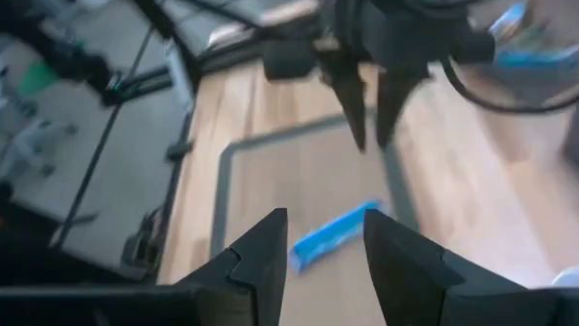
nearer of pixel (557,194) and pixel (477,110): pixel (557,194)
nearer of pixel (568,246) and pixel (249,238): pixel (249,238)
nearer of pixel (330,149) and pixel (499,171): pixel (499,171)
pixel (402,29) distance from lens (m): 0.205
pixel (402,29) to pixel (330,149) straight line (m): 0.299
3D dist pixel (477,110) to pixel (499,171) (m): 0.102
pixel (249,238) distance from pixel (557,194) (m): 0.413
